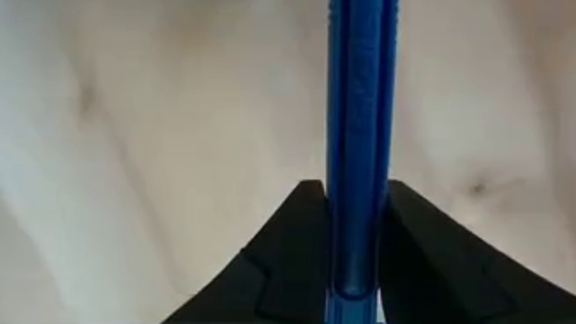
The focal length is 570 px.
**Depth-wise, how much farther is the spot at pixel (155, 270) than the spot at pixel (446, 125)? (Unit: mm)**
32 mm

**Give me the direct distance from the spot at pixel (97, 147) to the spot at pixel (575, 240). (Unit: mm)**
151 mm

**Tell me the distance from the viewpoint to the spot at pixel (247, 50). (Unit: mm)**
162 mm

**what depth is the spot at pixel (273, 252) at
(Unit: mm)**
76 mm

